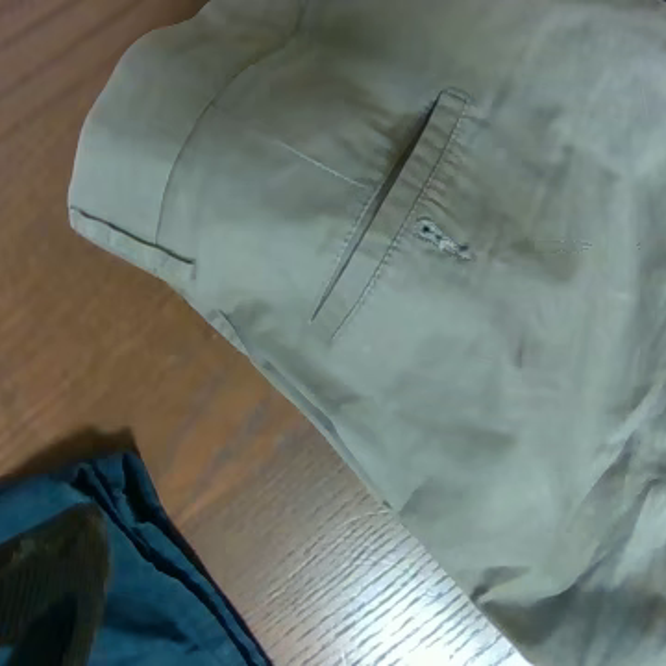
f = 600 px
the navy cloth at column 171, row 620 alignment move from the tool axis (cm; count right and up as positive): -11.2, -17.9
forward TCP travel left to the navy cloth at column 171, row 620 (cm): 13.4
